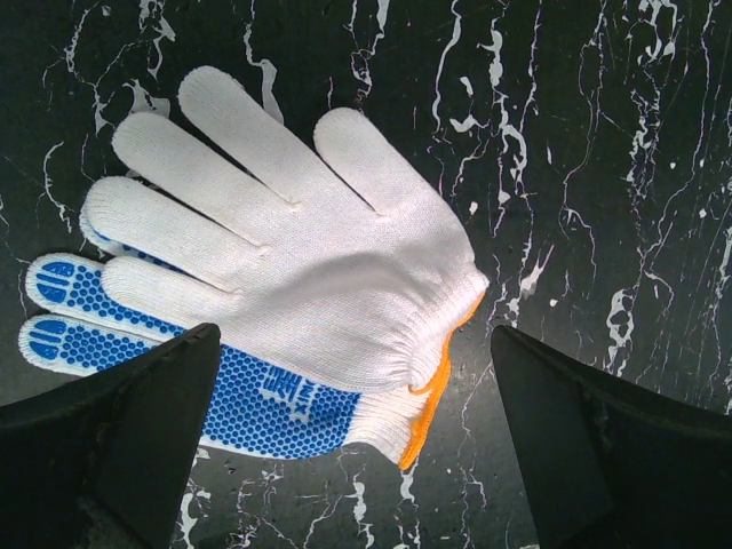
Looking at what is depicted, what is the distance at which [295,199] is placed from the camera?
8.83 inches

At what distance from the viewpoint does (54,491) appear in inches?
2.73

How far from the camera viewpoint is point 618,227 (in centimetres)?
30.0

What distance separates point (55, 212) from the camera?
203 millimetres

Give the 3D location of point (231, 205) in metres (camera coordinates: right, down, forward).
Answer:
(-0.060, -0.035, 0.215)

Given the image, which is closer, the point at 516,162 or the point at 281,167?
the point at 281,167

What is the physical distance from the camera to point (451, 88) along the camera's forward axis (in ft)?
0.805

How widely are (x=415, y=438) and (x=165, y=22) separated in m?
0.253

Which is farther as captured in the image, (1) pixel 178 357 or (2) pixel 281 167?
(2) pixel 281 167

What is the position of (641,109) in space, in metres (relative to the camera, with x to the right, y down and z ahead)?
(0.183, -0.109, 0.285)

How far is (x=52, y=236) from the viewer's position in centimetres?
20.5

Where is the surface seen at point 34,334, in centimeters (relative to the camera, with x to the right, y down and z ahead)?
(-15.1, 2.6, 20.7)

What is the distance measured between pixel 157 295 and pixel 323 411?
110 mm

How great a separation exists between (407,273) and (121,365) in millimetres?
158

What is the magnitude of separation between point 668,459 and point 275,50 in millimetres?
221

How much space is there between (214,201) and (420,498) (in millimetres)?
232

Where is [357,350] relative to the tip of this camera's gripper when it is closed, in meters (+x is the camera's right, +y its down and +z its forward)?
(0.001, 0.016, 0.065)

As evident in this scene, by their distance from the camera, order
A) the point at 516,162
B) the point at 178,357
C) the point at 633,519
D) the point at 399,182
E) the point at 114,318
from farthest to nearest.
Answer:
1. the point at 516,162
2. the point at 399,182
3. the point at 114,318
4. the point at 178,357
5. the point at 633,519

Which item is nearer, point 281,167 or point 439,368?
point 281,167

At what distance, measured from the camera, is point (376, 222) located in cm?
24.1

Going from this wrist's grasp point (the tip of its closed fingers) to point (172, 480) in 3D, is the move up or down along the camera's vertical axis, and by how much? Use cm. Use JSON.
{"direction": "down", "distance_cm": 3.2}

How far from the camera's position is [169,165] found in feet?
0.676

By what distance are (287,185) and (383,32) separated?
0.094 metres

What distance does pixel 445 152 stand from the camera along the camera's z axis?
0.828ft

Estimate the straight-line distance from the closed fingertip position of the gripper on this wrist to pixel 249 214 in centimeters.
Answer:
9.9

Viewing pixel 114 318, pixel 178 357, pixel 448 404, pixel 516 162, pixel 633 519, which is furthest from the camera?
pixel 448 404

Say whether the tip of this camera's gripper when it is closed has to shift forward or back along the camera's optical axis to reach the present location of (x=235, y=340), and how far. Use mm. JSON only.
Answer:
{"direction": "forward", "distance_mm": 67}
